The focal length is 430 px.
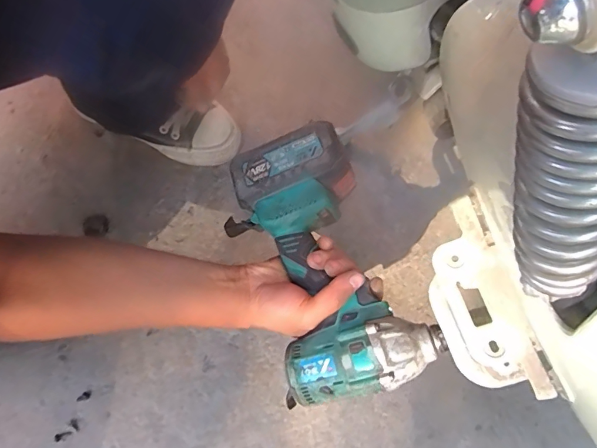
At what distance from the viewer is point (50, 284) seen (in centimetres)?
34.2

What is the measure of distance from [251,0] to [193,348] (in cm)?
53.6

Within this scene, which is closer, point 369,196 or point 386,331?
point 386,331

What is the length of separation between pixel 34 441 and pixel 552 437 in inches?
22.93

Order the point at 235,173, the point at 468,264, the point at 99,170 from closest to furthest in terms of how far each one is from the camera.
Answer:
the point at 468,264 → the point at 235,173 → the point at 99,170

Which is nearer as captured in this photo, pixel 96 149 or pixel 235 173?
pixel 235 173

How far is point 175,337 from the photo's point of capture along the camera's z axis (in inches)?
21.16

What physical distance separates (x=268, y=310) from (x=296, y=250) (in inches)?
2.59

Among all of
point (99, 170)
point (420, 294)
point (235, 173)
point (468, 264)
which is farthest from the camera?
point (99, 170)

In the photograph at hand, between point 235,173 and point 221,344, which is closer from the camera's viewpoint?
point 235,173

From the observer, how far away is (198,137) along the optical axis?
576mm

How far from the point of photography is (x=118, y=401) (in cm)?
51.3

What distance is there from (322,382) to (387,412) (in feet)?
0.586

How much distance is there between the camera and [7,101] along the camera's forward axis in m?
0.630

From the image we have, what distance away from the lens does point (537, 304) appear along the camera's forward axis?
30.6cm

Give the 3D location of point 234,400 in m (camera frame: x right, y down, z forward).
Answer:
(-0.076, 0.207, 0.511)

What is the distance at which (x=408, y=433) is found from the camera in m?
0.486

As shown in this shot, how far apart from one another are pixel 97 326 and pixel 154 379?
19.7cm

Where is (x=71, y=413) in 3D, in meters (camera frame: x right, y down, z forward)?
(-0.267, 0.222, 0.507)

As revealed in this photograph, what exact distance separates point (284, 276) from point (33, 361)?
34.2cm

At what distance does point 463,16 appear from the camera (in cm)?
31.7

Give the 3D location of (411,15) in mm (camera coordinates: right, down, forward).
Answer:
(90, -166, 347)

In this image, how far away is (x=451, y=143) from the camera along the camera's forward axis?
605mm
